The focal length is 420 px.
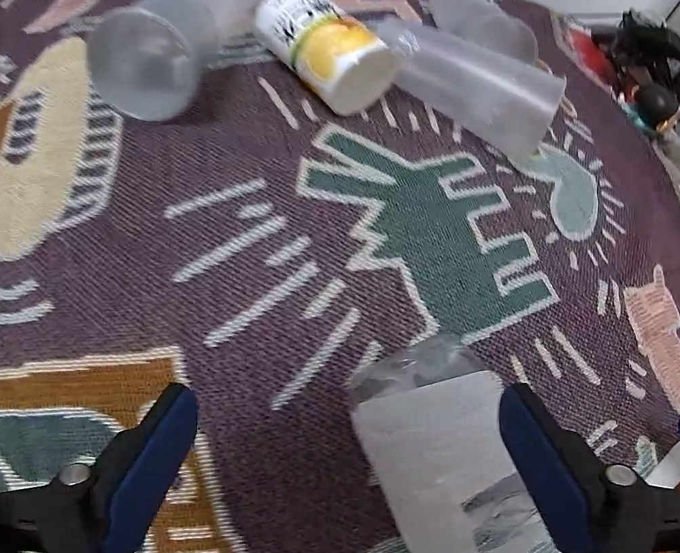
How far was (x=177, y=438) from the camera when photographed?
99 millimetres

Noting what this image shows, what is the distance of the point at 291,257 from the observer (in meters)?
0.240

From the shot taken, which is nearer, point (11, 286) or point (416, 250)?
point (11, 286)

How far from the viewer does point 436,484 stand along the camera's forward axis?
0.490 feet

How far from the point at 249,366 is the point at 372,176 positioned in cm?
15.3

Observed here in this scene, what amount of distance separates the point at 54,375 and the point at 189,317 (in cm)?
8.2

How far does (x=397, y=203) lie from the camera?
0.908 feet

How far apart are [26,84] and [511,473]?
0.421 metres

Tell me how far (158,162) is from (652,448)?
41.4 cm

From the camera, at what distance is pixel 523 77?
266mm

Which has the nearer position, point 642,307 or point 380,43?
point 380,43

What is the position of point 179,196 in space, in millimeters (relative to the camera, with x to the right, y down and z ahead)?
(-99, -49, 240)

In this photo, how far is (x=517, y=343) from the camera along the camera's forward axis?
25.1 centimetres

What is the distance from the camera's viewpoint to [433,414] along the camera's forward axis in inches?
6.28

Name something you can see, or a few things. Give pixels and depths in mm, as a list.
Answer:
- patterned cloth (233, 234): 238 mm
- yellow-and-white cup (325, 46): 258 mm

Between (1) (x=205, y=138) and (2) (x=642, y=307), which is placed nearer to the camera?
(1) (x=205, y=138)

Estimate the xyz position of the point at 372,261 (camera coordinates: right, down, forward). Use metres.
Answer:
(0.019, -0.009, 0.252)

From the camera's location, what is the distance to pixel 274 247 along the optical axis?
241 millimetres
